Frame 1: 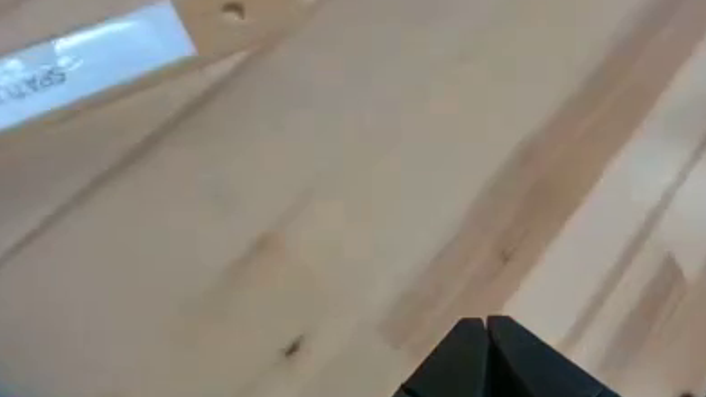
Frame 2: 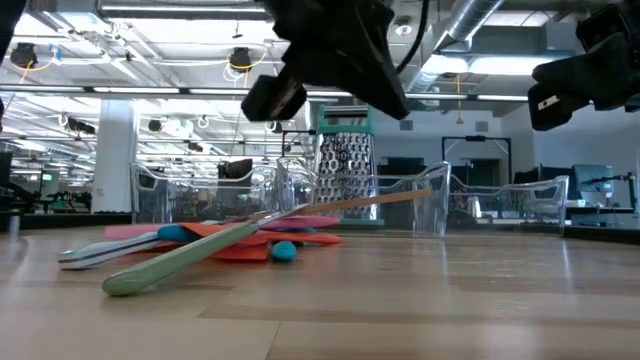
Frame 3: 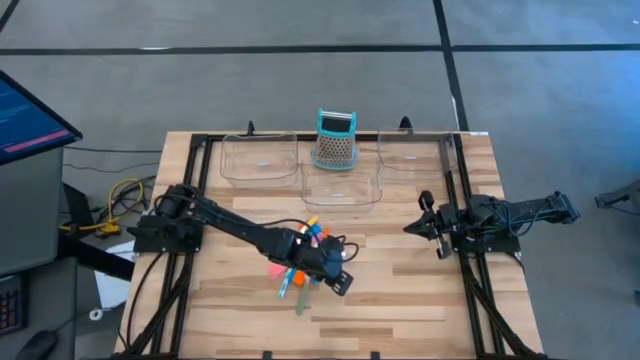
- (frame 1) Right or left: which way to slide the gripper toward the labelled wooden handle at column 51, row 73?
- Left.
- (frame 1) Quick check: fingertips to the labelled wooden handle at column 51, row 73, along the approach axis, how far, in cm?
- 2.1 centimeters.
